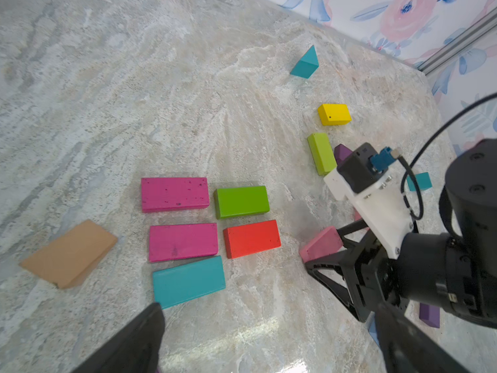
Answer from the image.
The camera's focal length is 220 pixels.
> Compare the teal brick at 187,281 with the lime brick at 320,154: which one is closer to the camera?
the teal brick
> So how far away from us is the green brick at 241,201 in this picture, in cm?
24.5 cm
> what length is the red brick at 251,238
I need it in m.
0.062 m
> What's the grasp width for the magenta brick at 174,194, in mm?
30 mm
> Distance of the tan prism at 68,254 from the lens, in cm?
15.6 cm
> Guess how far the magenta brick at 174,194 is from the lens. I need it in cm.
21.2 cm
